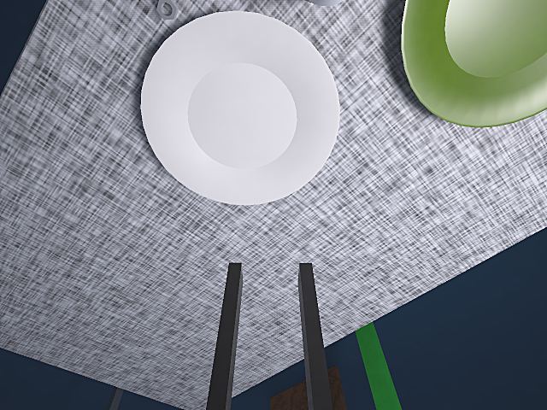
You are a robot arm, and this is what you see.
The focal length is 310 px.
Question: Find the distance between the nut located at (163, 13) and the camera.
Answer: It's 286 mm away.

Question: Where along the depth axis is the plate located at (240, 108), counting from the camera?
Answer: Maybe 340 mm.

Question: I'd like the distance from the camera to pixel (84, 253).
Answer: Approximately 461 mm.

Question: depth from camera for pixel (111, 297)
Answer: Roughly 520 mm from the viewpoint.

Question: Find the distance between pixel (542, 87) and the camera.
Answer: 328 mm from the camera.

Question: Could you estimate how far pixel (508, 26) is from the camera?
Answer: I'd estimate 303 mm.

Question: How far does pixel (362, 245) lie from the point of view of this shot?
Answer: 470 mm.

